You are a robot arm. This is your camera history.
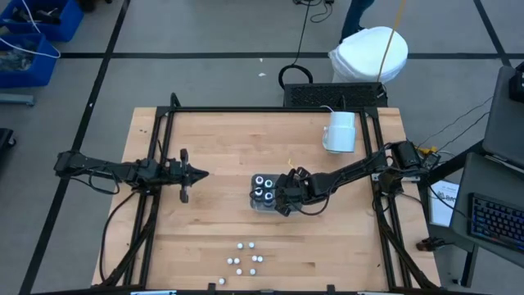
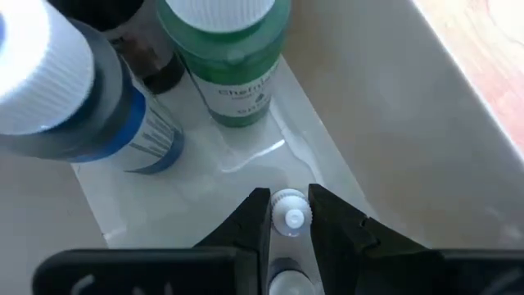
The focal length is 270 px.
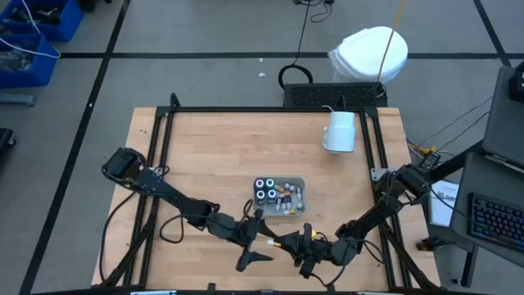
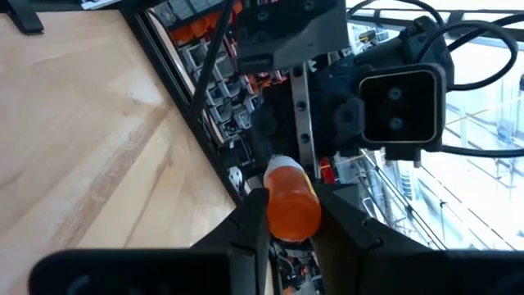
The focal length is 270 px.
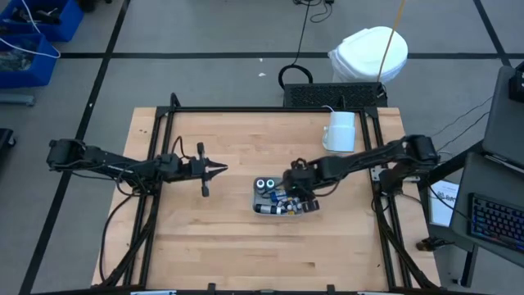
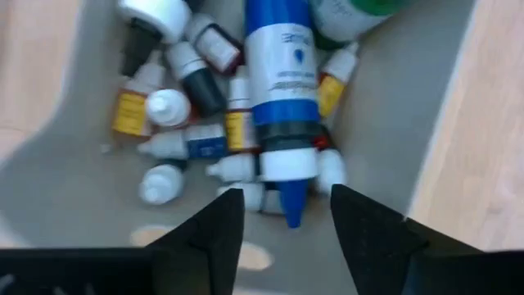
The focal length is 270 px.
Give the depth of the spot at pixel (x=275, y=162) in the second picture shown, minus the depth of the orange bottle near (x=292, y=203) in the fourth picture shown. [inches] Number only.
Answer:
2.2
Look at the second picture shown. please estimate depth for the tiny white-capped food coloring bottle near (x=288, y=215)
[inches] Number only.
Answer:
3.5
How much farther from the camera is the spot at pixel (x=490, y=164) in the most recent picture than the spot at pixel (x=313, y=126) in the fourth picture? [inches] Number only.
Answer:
1.0
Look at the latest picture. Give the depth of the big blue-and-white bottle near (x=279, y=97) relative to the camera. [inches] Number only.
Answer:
5.1
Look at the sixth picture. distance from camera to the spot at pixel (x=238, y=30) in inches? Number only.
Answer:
6.4
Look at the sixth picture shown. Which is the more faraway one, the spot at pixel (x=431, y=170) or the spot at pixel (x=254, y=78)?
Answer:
spot at pixel (x=431, y=170)
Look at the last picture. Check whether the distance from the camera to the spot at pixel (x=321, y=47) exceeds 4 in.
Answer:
yes
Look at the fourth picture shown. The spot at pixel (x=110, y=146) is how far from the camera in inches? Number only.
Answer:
12.3
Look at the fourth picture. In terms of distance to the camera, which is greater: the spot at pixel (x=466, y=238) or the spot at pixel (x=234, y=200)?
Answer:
spot at pixel (x=466, y=238)
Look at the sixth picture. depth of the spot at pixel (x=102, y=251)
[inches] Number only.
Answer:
1.4
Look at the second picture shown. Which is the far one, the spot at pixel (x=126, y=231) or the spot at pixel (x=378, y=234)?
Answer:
spot at pixel (x=126, y=231)
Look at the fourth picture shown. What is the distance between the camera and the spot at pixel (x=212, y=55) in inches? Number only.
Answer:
19.8
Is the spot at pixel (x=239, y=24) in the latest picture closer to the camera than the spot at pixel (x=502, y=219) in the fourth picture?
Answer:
yes
